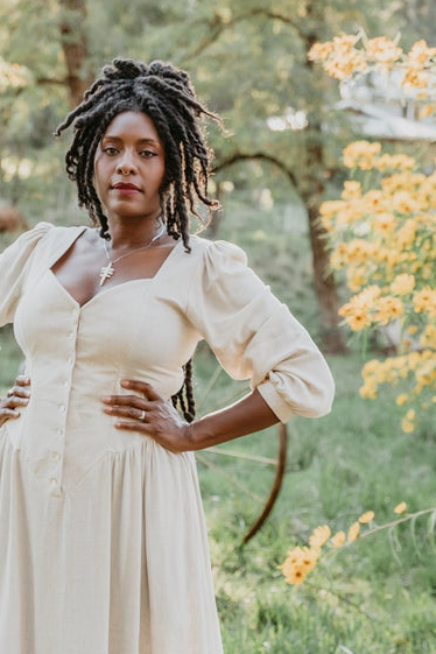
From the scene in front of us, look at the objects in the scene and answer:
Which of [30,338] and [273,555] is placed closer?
[30,338]

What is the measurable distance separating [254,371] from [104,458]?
0.39m

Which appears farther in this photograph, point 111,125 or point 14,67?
point 14,67

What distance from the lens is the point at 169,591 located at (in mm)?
2466

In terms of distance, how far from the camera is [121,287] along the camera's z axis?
2528 millimetres

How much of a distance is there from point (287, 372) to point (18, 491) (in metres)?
0.63

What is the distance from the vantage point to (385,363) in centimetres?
549

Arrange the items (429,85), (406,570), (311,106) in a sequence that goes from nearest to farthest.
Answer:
(429,85)
(406,570)
(311,106)

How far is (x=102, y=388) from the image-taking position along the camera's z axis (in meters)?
2.51

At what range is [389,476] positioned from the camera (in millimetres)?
6803

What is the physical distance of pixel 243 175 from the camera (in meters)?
13.2

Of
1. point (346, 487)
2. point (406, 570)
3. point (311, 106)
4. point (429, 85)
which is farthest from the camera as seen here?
point (311, 106)

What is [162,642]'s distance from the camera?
2467 mm

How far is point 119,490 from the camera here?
2481mm

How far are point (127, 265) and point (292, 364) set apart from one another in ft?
1.39

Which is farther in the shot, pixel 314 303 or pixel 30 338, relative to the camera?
pixel 314 303

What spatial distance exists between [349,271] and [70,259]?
263 cm

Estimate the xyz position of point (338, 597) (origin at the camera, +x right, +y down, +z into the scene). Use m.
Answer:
(0.52, 1.16, 5.04)

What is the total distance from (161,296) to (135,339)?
0.11 m

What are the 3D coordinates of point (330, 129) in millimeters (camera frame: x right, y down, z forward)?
(1065, -1874, 11373)

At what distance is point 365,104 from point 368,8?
3.18 meters

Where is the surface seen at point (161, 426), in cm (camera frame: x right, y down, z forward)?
(-12, 21, 251)

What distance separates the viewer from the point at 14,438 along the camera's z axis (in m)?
2.54
